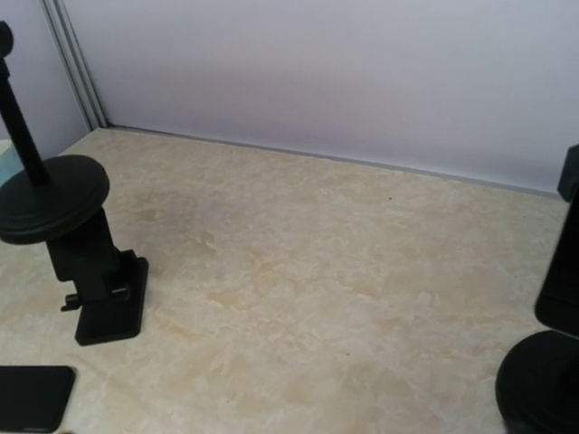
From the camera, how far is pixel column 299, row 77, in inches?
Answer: About 24.8 in.
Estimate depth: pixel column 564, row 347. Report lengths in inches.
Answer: About 13.4 in.
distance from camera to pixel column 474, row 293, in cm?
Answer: About 41.7 cm.
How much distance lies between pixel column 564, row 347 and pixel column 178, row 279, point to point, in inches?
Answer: About 15.1 in.
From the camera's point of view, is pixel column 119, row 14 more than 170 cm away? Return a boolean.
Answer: False
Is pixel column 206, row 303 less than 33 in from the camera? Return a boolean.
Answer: True
